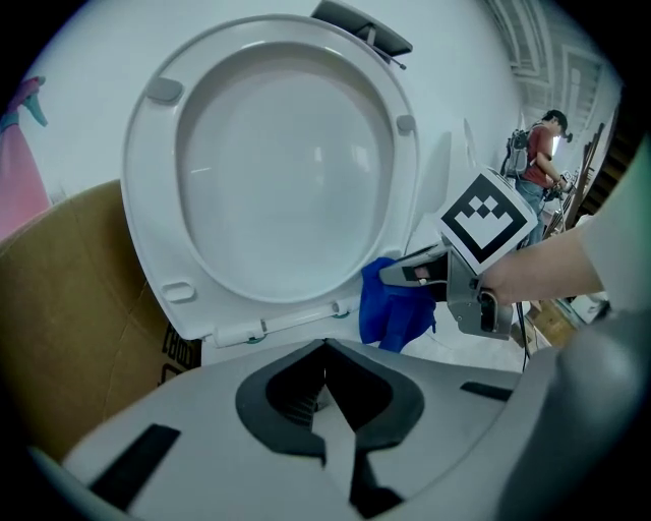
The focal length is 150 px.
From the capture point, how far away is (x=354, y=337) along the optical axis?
0.248 metres

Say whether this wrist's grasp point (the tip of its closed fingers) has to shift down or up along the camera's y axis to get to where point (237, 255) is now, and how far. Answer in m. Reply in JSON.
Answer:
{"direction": "up", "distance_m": 0.061}

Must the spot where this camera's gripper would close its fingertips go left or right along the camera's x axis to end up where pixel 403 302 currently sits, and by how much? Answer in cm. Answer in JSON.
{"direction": "right", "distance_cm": 10.6}

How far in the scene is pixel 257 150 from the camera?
0.123 metres

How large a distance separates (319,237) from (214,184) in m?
0.138

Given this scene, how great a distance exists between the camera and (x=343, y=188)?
18.0 centimetres

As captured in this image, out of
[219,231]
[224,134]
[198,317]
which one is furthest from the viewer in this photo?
[198,317]

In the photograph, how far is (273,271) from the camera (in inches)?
7.90

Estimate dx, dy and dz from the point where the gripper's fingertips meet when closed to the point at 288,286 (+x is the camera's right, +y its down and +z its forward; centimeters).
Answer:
(-6.2, -1.6, 11.6)

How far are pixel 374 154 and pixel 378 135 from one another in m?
0.025

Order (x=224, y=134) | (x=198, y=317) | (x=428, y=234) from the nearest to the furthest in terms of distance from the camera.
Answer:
(x=224, y=134) → (x=198, y=317) → (x=428, y=234)

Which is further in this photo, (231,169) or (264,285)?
(264,285)

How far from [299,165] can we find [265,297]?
18.2 cm

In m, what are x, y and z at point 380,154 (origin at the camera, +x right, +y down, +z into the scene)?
(0.075, -0.144, 0.172)

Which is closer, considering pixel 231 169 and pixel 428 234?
pixel 231 169

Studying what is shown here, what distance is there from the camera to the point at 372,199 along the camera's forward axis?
204 millimetres

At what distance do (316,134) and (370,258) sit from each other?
0.648 feet

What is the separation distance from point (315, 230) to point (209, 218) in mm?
125

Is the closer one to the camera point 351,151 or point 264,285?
point 351,151

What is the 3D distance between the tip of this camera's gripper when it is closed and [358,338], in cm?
16.8

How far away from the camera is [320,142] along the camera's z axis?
0.467 feet

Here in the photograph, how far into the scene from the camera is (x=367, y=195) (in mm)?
198

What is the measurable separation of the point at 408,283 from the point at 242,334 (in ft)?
0.820

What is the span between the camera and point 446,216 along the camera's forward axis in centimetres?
10.8

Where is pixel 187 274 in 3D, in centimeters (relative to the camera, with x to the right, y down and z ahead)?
(-16.2, 1.5, 14.6)

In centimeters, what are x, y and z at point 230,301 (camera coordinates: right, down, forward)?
(-13.3, 5.6, 19.4)

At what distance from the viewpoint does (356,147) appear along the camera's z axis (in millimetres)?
158
